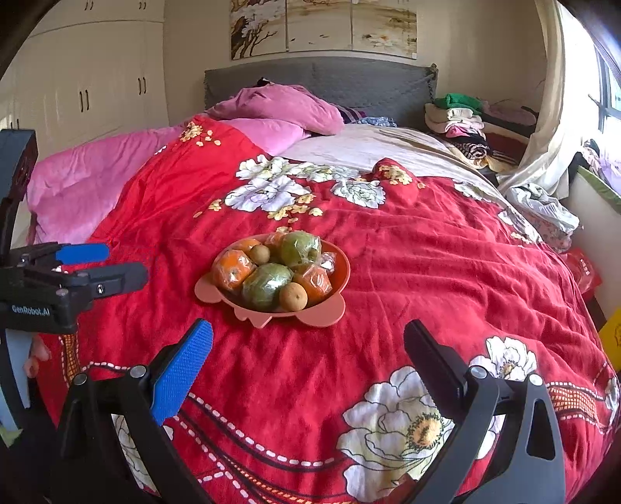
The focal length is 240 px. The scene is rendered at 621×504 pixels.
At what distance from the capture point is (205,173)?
471 millimetres

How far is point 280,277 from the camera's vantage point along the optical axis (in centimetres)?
22.9

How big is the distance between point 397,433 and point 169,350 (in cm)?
15.4

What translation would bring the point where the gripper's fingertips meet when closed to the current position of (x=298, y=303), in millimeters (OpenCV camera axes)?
(-9, 7, 80)

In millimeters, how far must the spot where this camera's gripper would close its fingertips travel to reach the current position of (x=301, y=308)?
83

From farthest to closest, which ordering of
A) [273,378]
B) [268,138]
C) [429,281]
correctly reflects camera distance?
[268,138] > [429,281] > [273,378]

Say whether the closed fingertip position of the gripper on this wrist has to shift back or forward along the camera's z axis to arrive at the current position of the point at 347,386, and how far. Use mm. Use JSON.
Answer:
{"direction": "forward", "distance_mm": 36}

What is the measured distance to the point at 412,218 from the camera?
0.329 meters

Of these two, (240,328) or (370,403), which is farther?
(240,328)

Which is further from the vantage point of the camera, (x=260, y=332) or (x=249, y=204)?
(x=249, y=204)

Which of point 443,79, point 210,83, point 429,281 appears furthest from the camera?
point 210,83

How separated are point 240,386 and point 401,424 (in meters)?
0.128

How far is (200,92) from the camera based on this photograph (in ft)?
6.365

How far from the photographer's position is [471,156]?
3.811 feet

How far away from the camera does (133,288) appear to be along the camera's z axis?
12.1 cm

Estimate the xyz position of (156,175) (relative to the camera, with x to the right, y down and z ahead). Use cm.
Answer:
(-30.5, -16.0, 39.0)

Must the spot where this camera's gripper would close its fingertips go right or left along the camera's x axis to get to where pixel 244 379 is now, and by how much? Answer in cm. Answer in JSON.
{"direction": "left", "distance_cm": 5.3}

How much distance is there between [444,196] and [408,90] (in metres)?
1.724

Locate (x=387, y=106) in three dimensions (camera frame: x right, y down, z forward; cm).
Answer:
(66.0, -123.2, 161.5)

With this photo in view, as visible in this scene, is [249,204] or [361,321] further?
[249,204]

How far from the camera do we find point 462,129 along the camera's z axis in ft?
3.822

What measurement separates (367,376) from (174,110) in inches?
123.38

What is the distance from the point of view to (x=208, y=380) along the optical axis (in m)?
0.168

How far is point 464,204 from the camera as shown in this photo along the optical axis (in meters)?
0.418

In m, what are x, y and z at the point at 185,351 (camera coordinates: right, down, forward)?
(-0.050, 0.039, 0.082)

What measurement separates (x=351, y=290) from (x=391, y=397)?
11.9cm

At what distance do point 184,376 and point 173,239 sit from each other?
289mm
